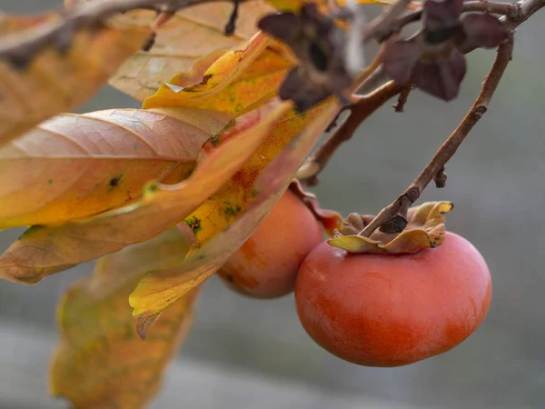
* **the dried brown calyx leaf seen at (394, 242) range from camera:** 37.2 cm
* **range to the curled dry leaf seen at (232, 233):** 30.2 cm
* **sensor-to-ripe orange persimmon seen at (393, 302) distance:** 36.1 cm
* **range the curled dry leaf seen at (232, 233) to the dried brown calyx leaf seen at (394, 242):** 9.1 cm
* **estimated depth of the fruit stem seen at (444, 152):** 37.4 cm
* **the spot at pixel (390, 265) depth:** 37.0 cm
* **camera range to the spot at pixel (301, 244):** 40.5 cm
* **the spot at pixel (122, 44) or the spot at pixel (54, 141) farther away:** The spot at pixel (54, 141)
